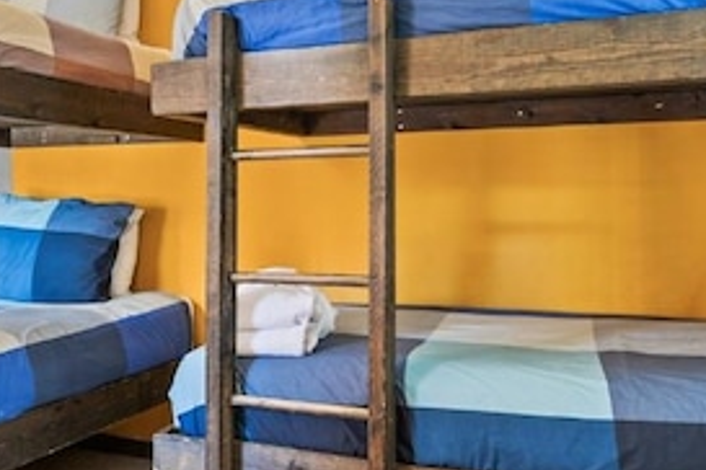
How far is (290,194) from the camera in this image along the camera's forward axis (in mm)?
3372

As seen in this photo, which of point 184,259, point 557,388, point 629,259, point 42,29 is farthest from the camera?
point 184,259

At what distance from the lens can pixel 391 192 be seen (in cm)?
190

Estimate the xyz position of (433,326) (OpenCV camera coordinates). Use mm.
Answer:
(238, 285, 2528)

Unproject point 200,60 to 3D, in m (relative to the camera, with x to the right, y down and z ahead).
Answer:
(-0.39, -0.44, 2.04)

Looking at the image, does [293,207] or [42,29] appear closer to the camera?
[42,29]

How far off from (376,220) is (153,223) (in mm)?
1975

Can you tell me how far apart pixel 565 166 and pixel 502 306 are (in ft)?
1.83

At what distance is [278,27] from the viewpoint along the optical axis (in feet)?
6.54

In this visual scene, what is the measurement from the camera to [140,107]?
9.46 ft

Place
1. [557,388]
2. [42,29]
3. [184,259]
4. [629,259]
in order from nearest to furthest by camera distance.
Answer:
[557,388]
[42,29]
[629,259]
[184,259]

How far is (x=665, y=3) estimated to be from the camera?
68.4 inches

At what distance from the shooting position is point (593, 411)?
1742mm

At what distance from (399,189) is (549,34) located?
1.46 m

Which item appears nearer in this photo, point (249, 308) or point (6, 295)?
point (249, 308)

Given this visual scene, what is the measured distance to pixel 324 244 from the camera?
3.32m

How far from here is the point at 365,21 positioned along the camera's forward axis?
192 centimetres

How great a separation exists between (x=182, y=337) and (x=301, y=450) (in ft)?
4.83

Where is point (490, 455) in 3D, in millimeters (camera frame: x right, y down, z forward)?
(294, 488, 1809)

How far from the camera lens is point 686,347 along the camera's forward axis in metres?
2.24

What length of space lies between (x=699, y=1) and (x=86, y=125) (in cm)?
180

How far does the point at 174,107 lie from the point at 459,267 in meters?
1.45
